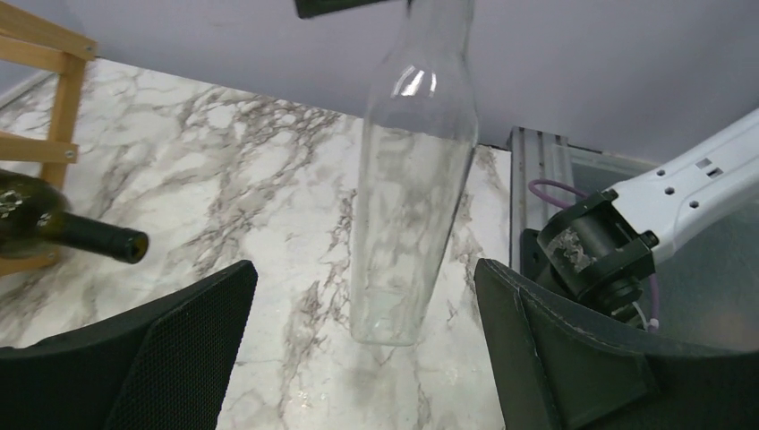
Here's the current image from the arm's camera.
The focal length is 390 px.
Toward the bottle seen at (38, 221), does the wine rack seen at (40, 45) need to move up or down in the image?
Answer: down
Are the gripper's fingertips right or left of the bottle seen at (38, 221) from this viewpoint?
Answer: right
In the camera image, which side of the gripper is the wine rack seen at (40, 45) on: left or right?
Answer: left
